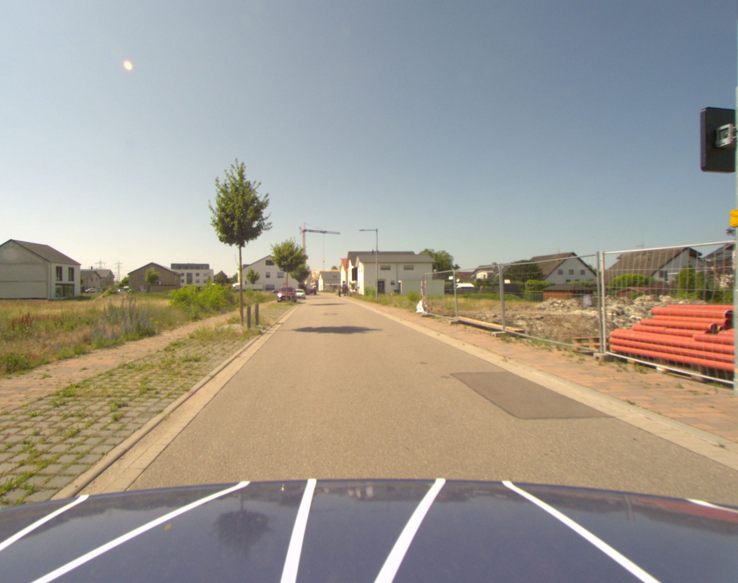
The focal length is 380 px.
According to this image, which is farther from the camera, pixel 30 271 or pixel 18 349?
pixel 30 271

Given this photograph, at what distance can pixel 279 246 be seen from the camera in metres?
32.5

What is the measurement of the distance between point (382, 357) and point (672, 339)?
193 inches

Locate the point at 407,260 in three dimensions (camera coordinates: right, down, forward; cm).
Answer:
(584, -540, 6699)

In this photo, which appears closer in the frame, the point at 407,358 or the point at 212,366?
the point at 212,366

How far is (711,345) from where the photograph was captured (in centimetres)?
603

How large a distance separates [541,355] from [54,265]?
231 ft

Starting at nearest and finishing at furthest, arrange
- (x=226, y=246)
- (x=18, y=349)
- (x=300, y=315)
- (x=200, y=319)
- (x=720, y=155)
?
1. (x=720, y=155)
2. (x=18, y=349)
3. (x=226, y=246)
4. (x=200, y=319)
5. (x=300, y=315)

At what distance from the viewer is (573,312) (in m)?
24.2

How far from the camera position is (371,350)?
31.9ft

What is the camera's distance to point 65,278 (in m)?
56.4

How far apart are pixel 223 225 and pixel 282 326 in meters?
5.06

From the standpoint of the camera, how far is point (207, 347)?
9.74m

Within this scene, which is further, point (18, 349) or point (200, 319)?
point (200, 319)

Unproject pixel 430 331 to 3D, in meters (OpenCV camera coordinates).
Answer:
(1.92, 1.34, 13.20)

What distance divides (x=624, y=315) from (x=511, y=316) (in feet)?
25.6

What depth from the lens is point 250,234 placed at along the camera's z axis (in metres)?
13.4

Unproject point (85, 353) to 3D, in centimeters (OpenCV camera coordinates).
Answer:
(-666, 146, 799)

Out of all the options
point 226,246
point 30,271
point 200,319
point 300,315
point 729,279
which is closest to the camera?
point 226,246

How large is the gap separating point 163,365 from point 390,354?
5106mm

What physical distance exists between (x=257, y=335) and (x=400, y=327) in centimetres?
553

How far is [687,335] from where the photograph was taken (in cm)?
627

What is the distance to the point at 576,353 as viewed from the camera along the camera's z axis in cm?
823
